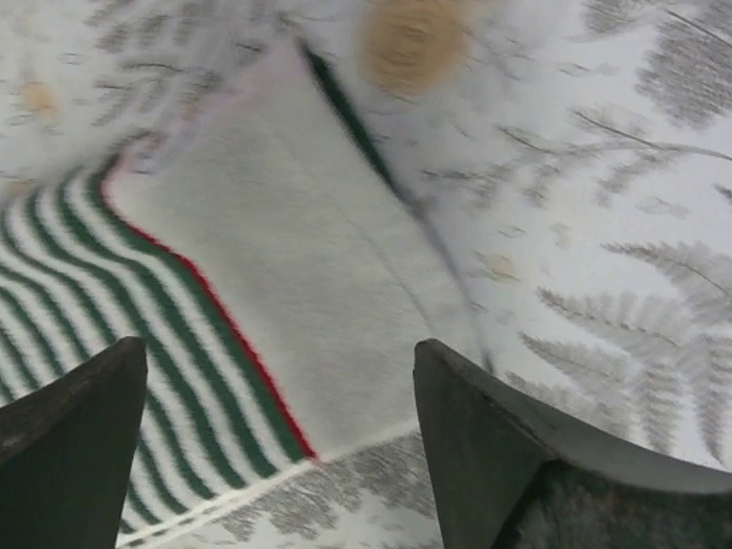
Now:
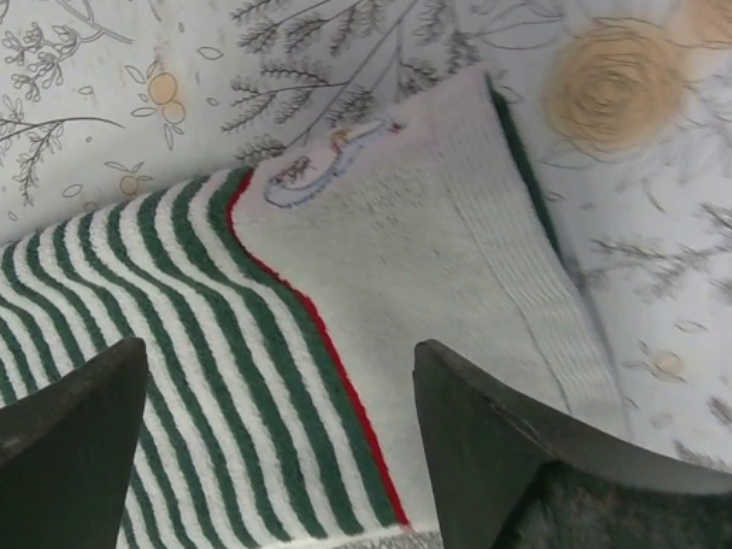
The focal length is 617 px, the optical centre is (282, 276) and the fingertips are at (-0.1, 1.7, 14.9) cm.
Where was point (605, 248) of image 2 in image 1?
[431, 176]
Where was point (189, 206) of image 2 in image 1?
[65, 189]
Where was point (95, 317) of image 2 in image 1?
out of view
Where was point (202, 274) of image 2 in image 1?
[90, 254]
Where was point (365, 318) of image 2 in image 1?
[240, 268]
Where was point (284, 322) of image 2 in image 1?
[172, 288]
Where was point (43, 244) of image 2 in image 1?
out of view
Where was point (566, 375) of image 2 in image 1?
[416, 286]
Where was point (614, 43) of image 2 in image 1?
[403, 3]
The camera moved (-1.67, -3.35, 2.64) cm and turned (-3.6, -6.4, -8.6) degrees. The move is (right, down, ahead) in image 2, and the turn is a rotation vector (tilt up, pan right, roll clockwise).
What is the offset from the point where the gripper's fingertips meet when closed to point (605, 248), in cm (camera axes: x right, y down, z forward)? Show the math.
Match in image 1: (431, 176)
Lens distortion: small
With the camera's turn undone = (431, 176) rotated by (3.6, 6.4, 8.6) degrees = (525, 162)
Parallax in y = 162 - 248 = -86 px
Pixels from centre = 162 - 276 = -114 px
Depth = (focal length * move down - pixels from centre * move ahead) / parallax = (617 * (-3.35) - (-114) * 2.64) / (-86) = (-2066.95 - (-300.96)) / (-86) = -1765.99 / (-86) = 20.5 cm
Right of the camera = (x - centre x) * depth / focal length = (605 - 282) * 20.5 / 617 = 10.7 cm
Down from the camera = (y - centre y) * depth / focal length = (248 - 276) * 20.5 / 617 = -0.9 cm
Offset = (right, down, depth) - fingertips = (10.7, -0.9, 20.5) - (-0.1, 1.7, 14.9) = (10.8, -2.6, 5.6) cm
Between the fingers? no
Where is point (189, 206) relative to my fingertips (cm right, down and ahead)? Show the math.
Match in image 1: (65, 189)
Lens distortion: small
With the camera's turn undone = (65, 189) rotated by (3.6, 6.4, 8.6) degrees = (155, 127)
Parallax in y = 127 - 206 = -79 px
Pixels from centre = 127 - 276 = -149 px
Depth = (focal length * move down - pixels from centre * move ahead) / parallax = (617 * (-3.35) - (-149) * 2.64) / (-79) = (-2066.95 - (-393.36)) / (-79) = -1673.59 / (-79) = 21.2 cm
Right of the camera = (x - centre x) * depth / focal length = (189 - 282) * 21.2 / 617 = -3.2 cm
Down from the camera = (y - centre y) * depth / focal length = (206 - 276) * 21.2 / 617 = -2.4 cm
Offset = (right, down, depth) - fingertips = (-3.2, -2.4, 21.2) - (-0.1, 1.7, 14.9) = (-3.1, -4.1, 6.3) cm
Between the fingers? no
